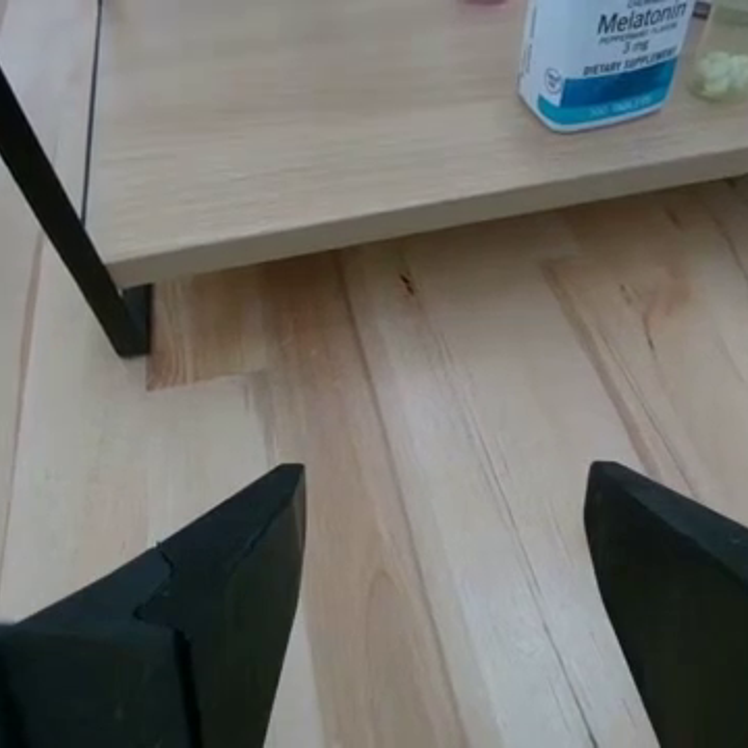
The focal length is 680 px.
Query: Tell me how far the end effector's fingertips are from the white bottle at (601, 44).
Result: 0.174 meters
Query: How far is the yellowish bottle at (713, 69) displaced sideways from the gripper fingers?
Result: right by 0.108 meters
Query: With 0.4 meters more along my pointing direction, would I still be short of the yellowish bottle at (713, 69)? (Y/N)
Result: N
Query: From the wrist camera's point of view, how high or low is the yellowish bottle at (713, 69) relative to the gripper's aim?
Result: up by 0.074 meters
